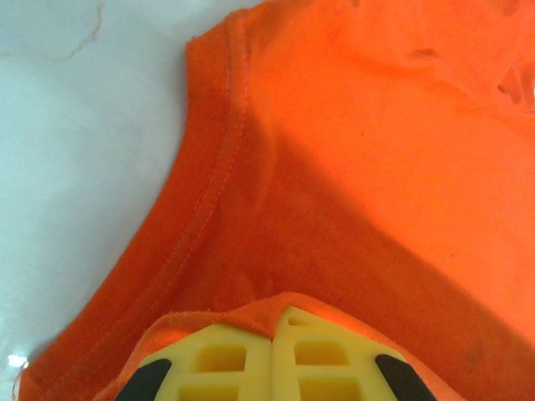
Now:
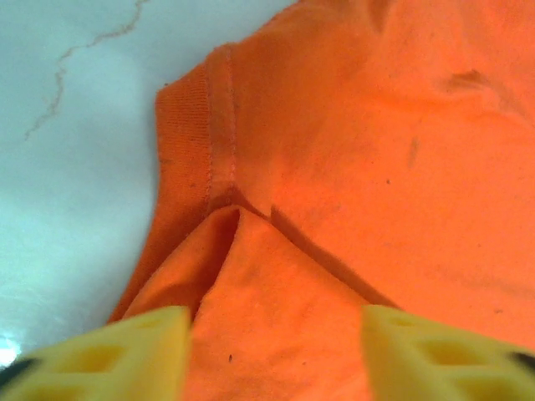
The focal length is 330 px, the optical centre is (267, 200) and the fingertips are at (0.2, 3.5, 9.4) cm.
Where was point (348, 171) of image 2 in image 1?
[331, 122]
